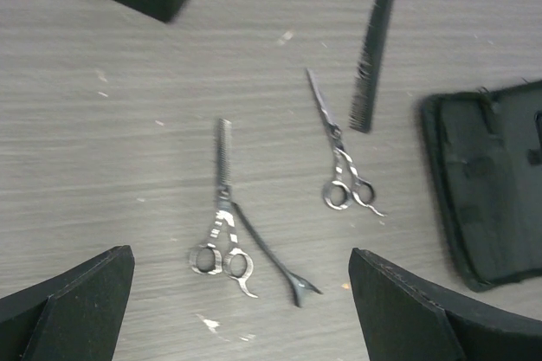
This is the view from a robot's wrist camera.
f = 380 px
What's the camera depth reading for the comb at <371, 61> (cm)?
Somewhere near 39.9 cm.
sideways offset the comb at <371, 61> vs gripper
[cm]
For the comb at <371, 61>: 13.8 cm right.
Which way is the loose clip at <297, 283> from the fingertips, left or right, and how far (cm)?
Around 5.1 cm right.
